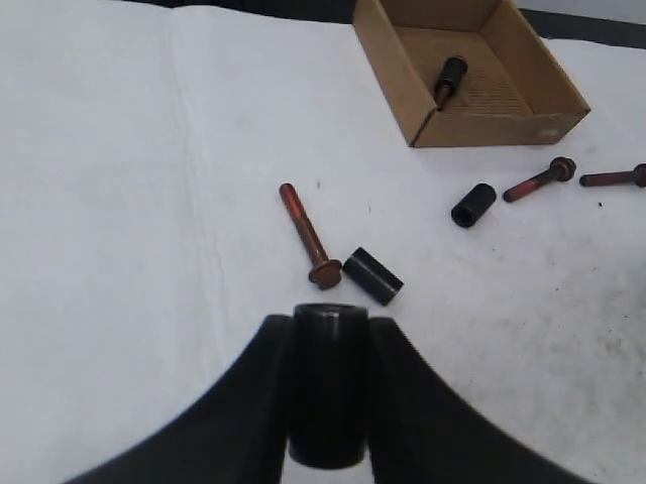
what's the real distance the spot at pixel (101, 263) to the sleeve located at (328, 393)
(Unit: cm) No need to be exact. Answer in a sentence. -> From the spot at pixel (101, 263) to the sleeve located at (328, 393) it is 19 centimetres.
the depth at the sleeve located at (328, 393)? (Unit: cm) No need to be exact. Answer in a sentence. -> The sleeve located at (328, 393) has a depth from the camera of 11 centimetres.
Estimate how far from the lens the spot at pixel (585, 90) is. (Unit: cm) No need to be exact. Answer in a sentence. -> The range from the camera to the spot at pixel (585, 90) is 51 centimetres.
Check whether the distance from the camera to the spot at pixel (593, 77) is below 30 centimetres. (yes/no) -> No.
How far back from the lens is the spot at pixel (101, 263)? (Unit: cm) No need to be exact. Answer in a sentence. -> The spot at pixel (101, 263) is at a depth of 26 centimetres.
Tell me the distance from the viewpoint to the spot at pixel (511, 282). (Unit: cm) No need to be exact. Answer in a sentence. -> From where the picture was taken, the spot at pixel (511, 282) is about 33 centimetres away.
